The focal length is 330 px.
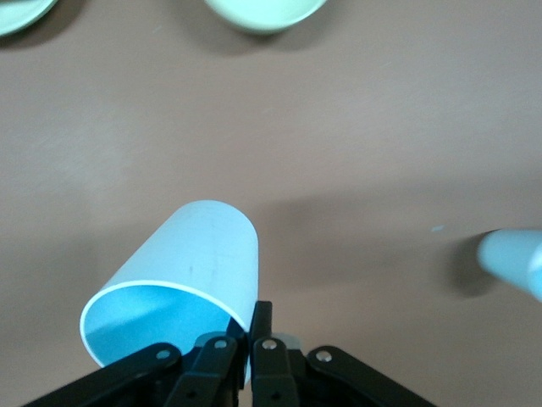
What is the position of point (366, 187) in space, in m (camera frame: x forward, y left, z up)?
(0.375, -0.106, 0.022)

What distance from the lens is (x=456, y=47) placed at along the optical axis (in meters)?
0.37

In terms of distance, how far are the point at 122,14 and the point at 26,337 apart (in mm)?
342

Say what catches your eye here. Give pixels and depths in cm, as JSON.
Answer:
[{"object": "pale blue cup", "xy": [182, 275], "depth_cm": 11.9}]

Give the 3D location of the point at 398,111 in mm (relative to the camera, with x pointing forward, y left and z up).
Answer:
(371, -142, 108)

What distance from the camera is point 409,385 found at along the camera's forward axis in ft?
1.36

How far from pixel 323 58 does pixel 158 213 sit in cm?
24.1

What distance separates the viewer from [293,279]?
37.5cm

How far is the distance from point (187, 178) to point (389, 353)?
0.32 m

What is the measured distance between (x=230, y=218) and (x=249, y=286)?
0.04 metres

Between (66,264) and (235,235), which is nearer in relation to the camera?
(235,235)

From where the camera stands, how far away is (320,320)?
0.39 meters

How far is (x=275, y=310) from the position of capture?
37.6cm

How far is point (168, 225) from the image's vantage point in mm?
159

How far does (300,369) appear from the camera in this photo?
0.11 metres

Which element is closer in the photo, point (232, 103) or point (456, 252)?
point (232, 103)

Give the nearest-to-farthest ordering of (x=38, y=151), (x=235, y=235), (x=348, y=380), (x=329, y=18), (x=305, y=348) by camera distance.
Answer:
(x=348, y=380), (x=235, y=235), (x=38, y=151), (x=329, y=18), (x=305, y=348)

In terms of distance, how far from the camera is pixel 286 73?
1.140 ft
